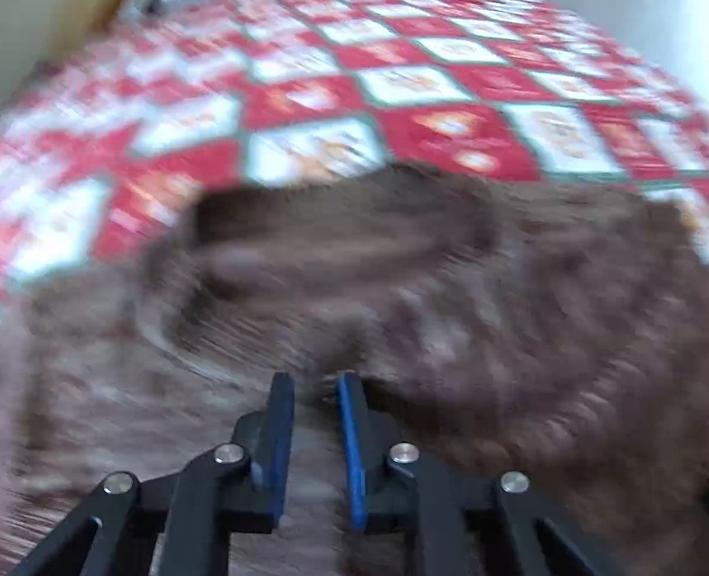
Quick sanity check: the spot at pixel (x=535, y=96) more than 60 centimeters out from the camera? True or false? False
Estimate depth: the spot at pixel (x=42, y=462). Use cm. 10.3 centimeters
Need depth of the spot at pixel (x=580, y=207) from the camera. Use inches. 6.6 inches
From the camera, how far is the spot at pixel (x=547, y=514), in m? 0.054 meters
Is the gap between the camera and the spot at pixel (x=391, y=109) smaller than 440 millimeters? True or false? True
